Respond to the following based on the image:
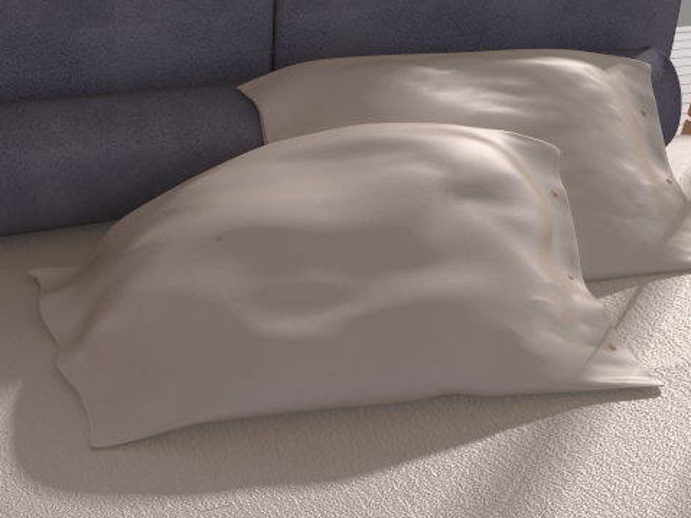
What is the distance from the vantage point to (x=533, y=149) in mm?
2038

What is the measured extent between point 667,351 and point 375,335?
0.50m

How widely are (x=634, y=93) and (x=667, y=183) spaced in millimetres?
174

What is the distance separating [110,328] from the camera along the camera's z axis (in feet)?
5.52

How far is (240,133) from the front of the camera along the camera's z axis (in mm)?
2004

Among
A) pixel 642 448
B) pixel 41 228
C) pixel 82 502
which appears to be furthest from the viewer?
pixel 41 228

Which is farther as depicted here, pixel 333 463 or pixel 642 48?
pixel 642 48

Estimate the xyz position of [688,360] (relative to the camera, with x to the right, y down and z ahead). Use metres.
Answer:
(0.51, 0.15, 1.92)

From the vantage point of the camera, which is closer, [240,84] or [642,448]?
[642,448]

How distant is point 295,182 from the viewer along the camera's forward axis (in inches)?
72.3

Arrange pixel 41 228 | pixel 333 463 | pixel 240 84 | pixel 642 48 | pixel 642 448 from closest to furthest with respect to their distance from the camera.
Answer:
pixel 333 463 → pixel 642 448 → pixel 41 228 → pixel 240 84 → pixel 642 48

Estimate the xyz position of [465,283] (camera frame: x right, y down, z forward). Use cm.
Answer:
(17, 3, 178)

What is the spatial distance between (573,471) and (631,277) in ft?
1.64

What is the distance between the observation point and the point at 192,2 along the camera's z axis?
2061mm

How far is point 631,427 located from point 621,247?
1.28 ft

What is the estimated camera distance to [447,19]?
2.27 meters

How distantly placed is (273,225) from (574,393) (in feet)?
1.61

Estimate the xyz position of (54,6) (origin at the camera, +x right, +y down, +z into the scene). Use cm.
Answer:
(-44, -38, 197)

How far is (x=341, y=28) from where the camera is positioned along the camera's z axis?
7.19ft

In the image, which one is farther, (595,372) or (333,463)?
(595,372)

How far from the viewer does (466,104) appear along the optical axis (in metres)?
2.07

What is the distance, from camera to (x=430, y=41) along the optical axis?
2.28 m

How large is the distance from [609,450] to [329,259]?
1.51ft
